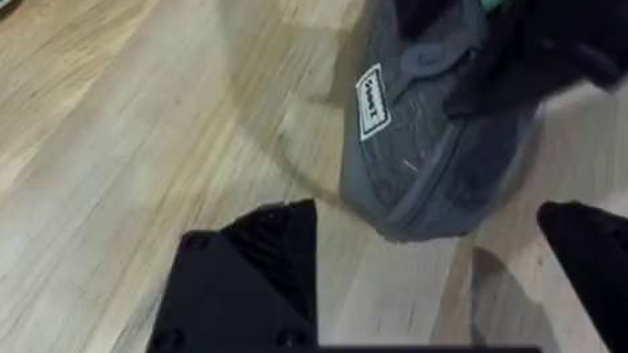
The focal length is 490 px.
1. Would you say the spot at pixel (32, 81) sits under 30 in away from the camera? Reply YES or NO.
YES
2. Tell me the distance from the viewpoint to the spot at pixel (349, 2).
~336 mm
